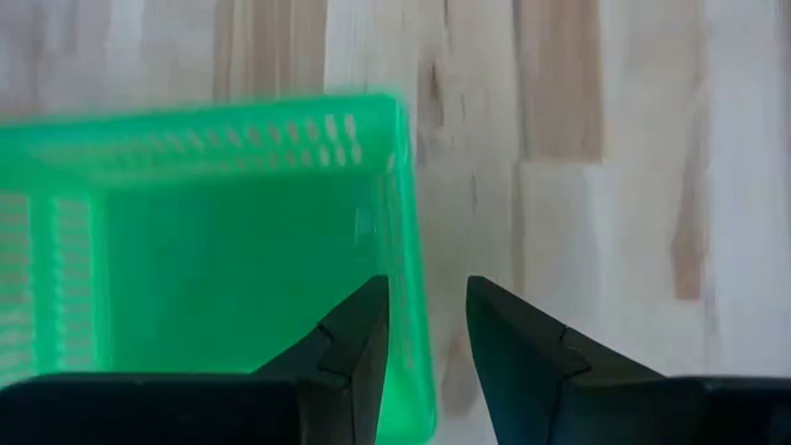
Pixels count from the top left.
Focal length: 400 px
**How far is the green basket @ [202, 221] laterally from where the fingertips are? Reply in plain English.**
To be in line with the green basket @ [202, 221], the fingertips should slide 4.0 in left.

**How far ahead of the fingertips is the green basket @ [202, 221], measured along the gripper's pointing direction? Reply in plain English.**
Projected onto the approach axis, the distance from the fingertips to the green basket @ [202, 221] comes to 3.0 in.

